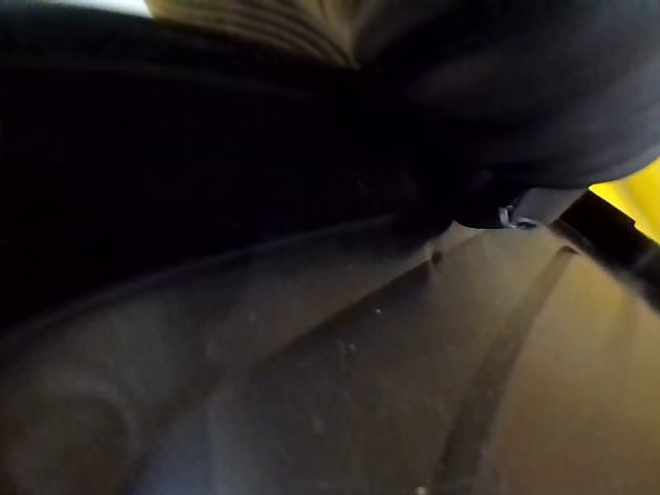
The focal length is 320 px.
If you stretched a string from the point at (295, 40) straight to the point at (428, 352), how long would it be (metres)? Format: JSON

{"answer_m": 0.103}

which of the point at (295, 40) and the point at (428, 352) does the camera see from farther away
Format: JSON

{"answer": "point at (428, 352)"}

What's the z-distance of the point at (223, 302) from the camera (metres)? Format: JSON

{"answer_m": 0.093}

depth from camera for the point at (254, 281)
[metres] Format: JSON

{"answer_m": 0.100}

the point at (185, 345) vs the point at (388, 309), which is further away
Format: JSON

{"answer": "point at (388, 309)"}

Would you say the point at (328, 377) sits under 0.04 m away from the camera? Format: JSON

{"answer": false}

